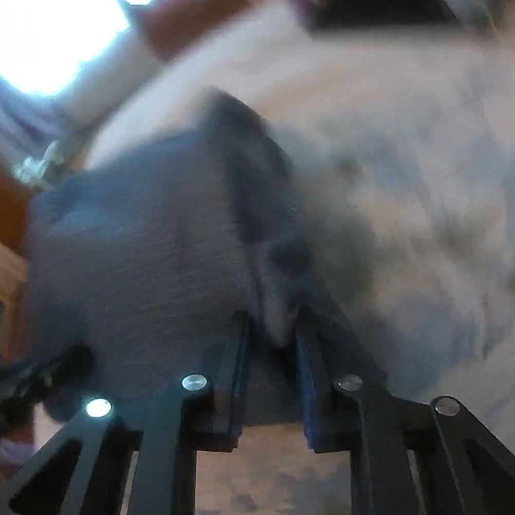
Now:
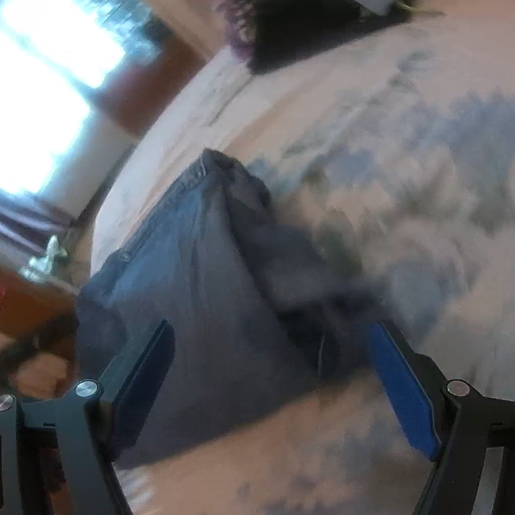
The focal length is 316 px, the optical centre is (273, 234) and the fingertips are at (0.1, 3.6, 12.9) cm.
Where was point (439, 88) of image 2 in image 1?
[505, 120]
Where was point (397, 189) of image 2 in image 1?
[437, 215]
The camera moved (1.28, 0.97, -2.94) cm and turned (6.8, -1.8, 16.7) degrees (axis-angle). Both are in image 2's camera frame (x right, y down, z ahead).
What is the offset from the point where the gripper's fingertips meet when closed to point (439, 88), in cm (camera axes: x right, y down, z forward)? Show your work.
Match in image 1: (505, 120)
Lens distortion: too large to triangulate
Depth by eye ≈ 19.8 cm
Right of the camera ≈ 12.6 cm
Down from the camera ≈ -11.1 cm
From the fingertips = (right, down, depth) - fingertips = (12.6, -11.1, 19.8) - (0.1, 3.6, 12.9) = (12.5, -14.7, 6.9) cm
Between the fingers? no
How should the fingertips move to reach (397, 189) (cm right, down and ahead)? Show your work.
Match in image 1: (437, 215)
Lens distortion: too large to triangulate
Depth by eye ≈ 18.2 cm
Right of the camera ≈ 7.6 cm
Down from the camera ≈ -2.7 cm
From the fingertips = (right, down, depth) - fingertips = (7.6, -2.7, 18.2) - (0.1, 3.6, 12.9) = (7.5, -6.3, 5.3) cm
Between the fingers? no
